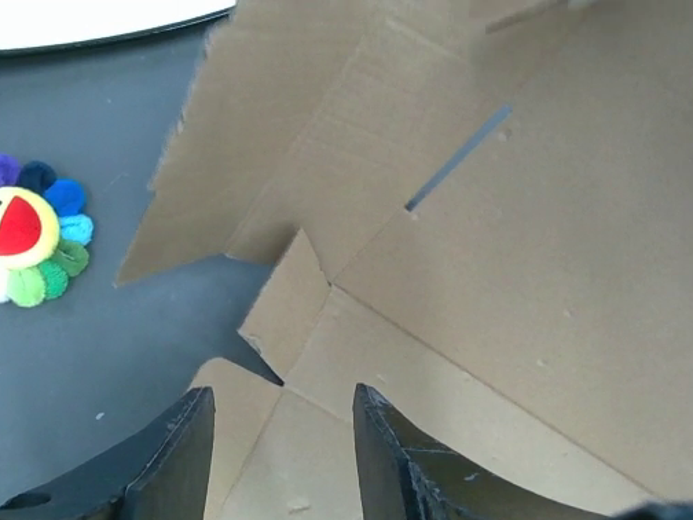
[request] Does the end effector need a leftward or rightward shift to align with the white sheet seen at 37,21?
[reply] left
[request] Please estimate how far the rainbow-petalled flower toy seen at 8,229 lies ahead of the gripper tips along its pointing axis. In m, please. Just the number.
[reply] 0.110
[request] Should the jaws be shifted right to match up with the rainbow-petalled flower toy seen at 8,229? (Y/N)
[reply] N
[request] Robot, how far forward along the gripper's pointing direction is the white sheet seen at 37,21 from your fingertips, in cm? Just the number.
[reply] 21.4
